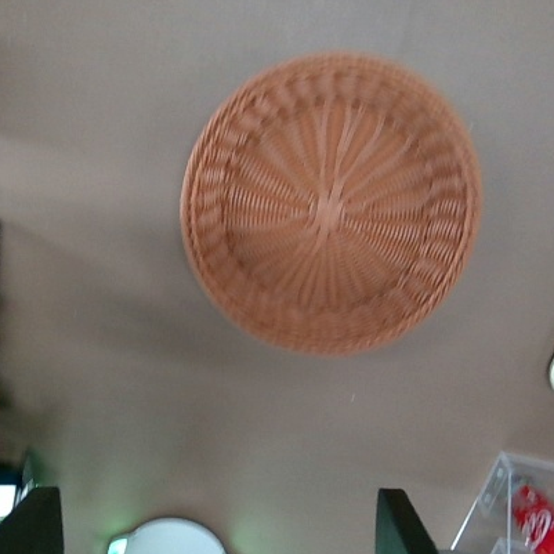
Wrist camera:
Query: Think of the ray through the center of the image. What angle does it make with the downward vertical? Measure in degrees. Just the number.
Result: 16
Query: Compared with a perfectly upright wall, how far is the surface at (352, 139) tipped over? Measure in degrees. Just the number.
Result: 88
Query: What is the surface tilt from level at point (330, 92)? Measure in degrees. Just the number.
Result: 52
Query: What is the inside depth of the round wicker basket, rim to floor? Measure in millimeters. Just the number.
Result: 48
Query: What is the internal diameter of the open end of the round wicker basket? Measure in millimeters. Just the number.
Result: 276
